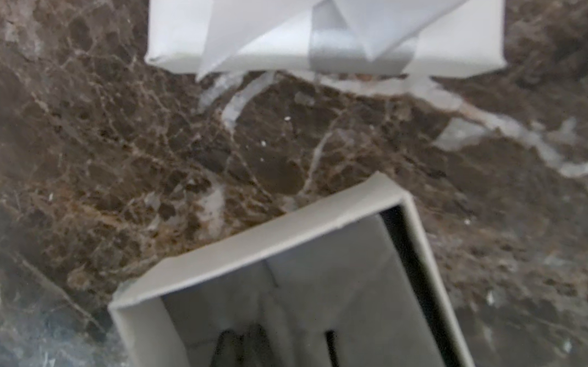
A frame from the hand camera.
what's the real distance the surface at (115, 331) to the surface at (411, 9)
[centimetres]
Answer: 12.5 centimetres.
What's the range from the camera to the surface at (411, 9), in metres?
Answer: 0.068 metres.
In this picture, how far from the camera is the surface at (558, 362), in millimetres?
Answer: 118 millimetres.
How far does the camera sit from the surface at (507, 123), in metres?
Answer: 0.110 metres.
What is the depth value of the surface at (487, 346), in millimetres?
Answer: 119 millimetres.
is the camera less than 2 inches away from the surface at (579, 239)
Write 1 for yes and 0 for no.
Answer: 0
